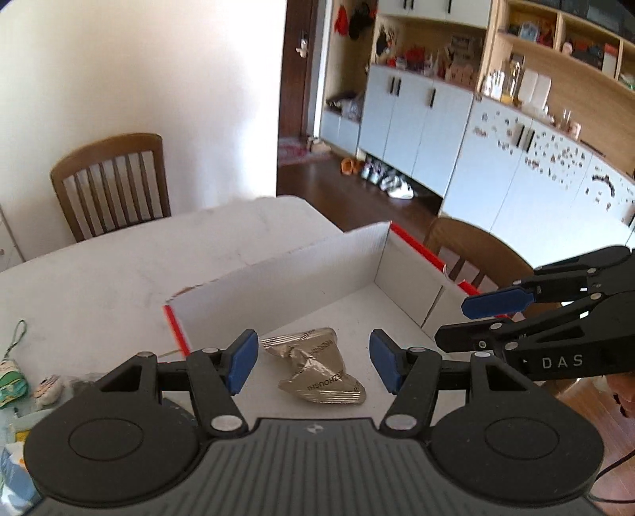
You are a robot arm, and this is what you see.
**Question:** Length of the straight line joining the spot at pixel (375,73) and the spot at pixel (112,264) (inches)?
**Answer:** About 94.8 in.

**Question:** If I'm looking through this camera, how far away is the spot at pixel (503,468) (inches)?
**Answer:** About 1.4 in.

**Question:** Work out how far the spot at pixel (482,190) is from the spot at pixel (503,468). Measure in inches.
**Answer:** About 78.9 in.

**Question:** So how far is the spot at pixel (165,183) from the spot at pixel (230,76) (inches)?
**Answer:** About 19.3 in.

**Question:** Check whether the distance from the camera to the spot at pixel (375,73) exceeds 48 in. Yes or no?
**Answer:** Yes.

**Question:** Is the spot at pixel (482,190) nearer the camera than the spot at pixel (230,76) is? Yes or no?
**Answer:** No.

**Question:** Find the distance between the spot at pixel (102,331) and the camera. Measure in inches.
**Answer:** About 12.5 in.

